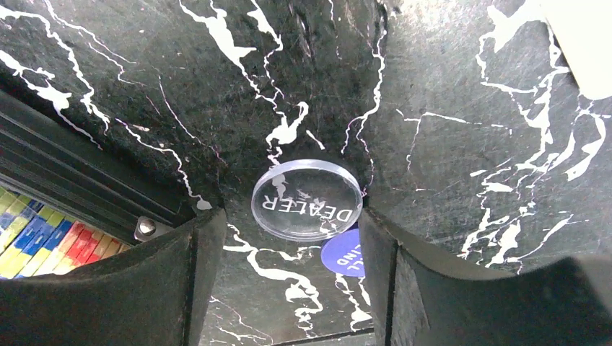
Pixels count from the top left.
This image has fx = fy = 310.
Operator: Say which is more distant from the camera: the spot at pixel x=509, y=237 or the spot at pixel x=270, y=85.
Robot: spot at pixel x=509, y=237
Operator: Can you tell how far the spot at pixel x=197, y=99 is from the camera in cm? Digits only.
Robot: 10.9
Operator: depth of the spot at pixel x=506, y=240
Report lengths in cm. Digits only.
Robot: 17.3
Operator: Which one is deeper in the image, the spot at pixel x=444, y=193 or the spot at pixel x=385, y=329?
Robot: spot at pixel x=444, y=193
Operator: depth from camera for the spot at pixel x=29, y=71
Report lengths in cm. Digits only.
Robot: 10.1
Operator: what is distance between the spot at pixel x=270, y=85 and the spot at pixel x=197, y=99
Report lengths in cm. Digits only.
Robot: 2.6
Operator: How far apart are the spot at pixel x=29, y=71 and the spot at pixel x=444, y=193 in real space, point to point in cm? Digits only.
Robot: 16.6
